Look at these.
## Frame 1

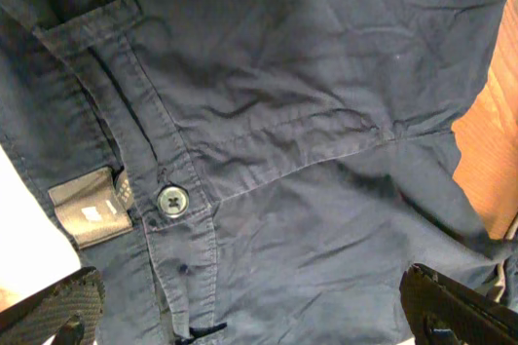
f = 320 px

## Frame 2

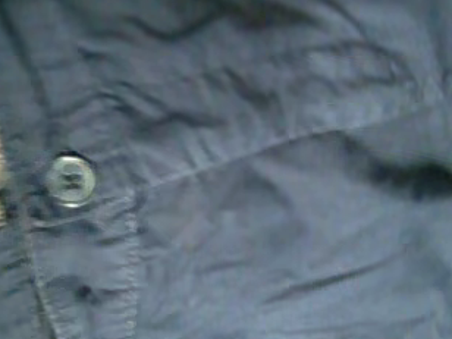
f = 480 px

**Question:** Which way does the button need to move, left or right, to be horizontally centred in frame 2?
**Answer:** right

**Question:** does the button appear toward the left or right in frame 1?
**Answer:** left

